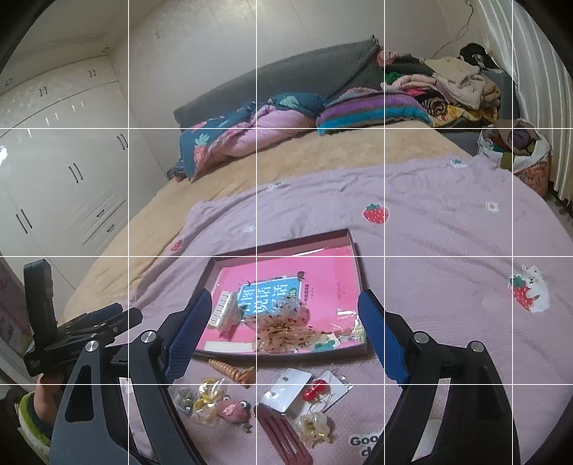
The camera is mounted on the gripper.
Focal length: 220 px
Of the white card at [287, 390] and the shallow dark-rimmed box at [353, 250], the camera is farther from the shallow dark-rimmed box.
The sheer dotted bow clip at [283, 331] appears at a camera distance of 28.8 cm.
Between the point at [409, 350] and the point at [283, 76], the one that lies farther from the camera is the point at [283, 76].
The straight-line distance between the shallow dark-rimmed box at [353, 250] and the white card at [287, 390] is 24.9 cm.
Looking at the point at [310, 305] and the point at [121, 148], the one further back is the point at [121, 148].
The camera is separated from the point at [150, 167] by 244.1 cm.
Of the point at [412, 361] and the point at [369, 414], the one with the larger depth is the point at [369, 414].
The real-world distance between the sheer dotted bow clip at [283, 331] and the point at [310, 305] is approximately 6.8 cm.
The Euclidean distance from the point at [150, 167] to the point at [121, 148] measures 52.2 cm.
